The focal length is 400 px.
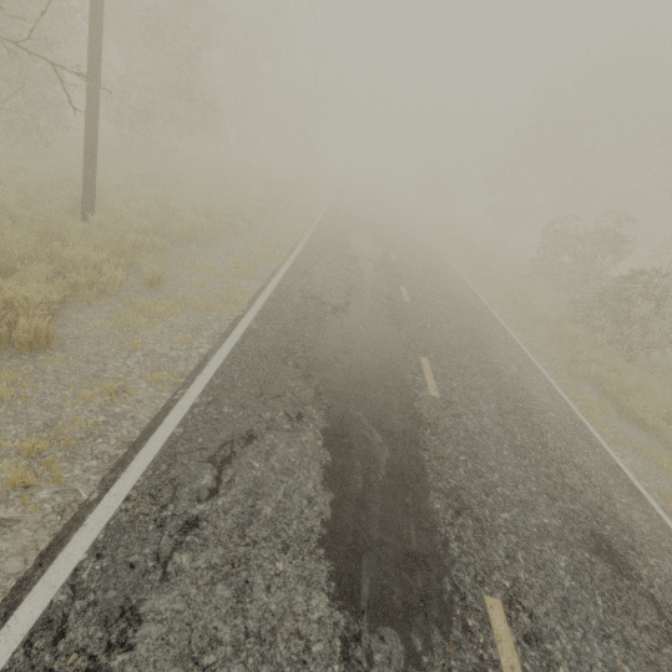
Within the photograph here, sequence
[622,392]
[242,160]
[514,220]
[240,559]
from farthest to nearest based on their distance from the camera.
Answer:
[514,220] → [242,160] → [622,392] → [240,559]

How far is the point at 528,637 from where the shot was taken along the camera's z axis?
3.55 metres

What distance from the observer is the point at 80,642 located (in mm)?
2733

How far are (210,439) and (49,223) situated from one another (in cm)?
646

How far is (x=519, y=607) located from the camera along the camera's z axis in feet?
12.4

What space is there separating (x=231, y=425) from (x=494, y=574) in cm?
329

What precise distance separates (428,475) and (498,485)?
1048mm

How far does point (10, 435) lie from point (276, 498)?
9.09 feet

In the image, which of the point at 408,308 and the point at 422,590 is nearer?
the point at 422,590

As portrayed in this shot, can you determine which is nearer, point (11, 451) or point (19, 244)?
point (11, 451)

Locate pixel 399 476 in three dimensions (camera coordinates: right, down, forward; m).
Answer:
(0.79, 1.72, 4.90)

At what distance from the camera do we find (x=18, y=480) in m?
3.61

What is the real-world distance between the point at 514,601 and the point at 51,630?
3.81 metres

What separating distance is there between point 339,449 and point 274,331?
10.4ft

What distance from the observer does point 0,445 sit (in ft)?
13.3

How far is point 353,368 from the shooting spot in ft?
23.0

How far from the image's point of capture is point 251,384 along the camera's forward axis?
581cm

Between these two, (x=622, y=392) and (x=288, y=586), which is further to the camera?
(x=622, y=392)

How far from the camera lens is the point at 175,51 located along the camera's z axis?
61.8ft

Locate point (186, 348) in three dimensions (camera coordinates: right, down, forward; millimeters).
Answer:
(-2387, 192, 6470)

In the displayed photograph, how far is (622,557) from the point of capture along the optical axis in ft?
15.9

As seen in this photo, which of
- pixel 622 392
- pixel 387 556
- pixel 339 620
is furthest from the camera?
pixel 622 392

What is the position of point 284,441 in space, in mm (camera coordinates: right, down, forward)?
(-616, 1288, 4919)
